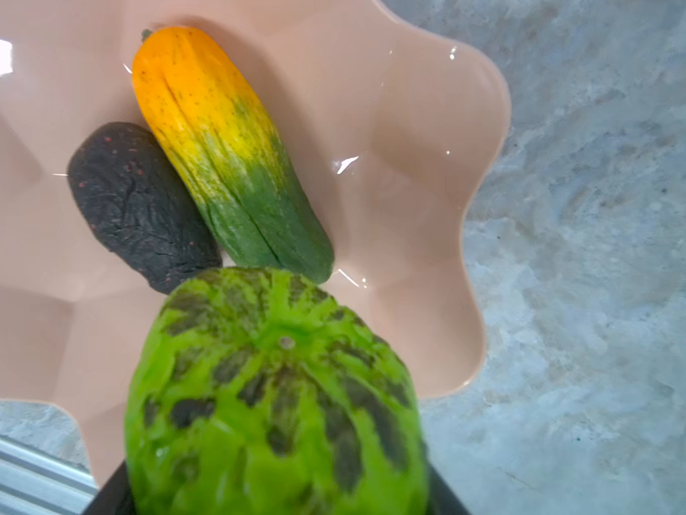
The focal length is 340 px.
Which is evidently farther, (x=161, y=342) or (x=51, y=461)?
(x=51, y=461)

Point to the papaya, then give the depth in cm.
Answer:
(229,154), 13.3 cm

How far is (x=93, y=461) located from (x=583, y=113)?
301mm

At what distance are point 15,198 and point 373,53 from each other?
179mm

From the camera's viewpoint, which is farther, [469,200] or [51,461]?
[51,461]

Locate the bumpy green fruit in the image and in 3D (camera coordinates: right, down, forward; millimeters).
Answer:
(274, 422), at (-12, 27, 59)

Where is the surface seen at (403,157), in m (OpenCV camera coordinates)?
(0.024, -0.041, 0.157)

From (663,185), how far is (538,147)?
0.069 m

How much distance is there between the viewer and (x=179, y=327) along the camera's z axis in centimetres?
6.8

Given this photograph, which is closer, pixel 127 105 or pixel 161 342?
pixel 161 342

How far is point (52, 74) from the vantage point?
5.04 inches

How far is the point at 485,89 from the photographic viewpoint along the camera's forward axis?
5.05 inches

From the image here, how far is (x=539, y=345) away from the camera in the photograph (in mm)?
239

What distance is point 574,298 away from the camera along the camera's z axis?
9.17 inches

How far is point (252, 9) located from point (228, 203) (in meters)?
0.077

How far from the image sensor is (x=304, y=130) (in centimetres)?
16.9

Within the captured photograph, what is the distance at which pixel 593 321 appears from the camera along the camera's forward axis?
9.38 inches

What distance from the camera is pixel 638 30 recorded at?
0.197 m

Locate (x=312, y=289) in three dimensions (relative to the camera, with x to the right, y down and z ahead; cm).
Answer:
(-0.9, 0.8, 8.6)
